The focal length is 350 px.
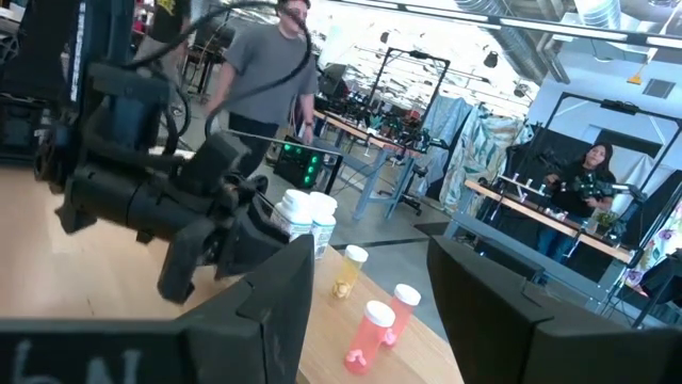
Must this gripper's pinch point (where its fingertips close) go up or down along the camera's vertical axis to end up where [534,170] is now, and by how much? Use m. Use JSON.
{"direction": "up", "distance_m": 0.203}

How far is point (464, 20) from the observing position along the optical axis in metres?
4.186

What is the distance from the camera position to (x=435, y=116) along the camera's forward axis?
410.6cm

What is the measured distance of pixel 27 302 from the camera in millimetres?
295

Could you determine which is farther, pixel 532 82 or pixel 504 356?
pixel 532 82

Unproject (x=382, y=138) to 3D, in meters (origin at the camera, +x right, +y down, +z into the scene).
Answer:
(0.422, -0.518, 3.333)

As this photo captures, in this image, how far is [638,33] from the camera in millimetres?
3182

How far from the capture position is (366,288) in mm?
467

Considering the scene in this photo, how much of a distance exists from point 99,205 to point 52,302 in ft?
0.354

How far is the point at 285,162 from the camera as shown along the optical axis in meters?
3.940

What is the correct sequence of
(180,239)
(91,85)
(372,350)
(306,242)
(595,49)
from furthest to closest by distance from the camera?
(595,49) > (372,350) > (91,85) > (180,239) > (306,242)

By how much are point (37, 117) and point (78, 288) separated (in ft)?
1.106

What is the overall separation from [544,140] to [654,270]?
1.443m

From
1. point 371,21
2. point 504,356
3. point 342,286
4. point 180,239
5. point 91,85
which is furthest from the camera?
point 371,21

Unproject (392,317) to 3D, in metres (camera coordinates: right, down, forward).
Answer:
(0.053, 0.122, 0.333)

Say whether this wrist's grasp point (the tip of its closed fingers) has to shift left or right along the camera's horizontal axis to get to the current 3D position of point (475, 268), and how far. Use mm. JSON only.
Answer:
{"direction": "right", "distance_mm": 21}

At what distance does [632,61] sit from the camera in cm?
372.9

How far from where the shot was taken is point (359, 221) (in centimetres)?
351.5

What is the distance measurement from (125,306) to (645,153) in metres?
4.148

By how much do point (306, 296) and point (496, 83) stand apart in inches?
194.23

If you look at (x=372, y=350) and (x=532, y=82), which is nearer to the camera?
(x=372, y=350)

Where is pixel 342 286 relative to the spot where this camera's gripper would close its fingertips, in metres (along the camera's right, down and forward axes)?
(-0.006, 0.101, 0.322)

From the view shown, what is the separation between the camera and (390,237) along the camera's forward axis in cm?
336.4

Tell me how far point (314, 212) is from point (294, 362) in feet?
1.243

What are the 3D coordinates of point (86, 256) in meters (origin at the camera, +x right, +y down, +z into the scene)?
(-0.281, 0.072, 0.378)

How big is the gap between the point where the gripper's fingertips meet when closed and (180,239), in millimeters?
187
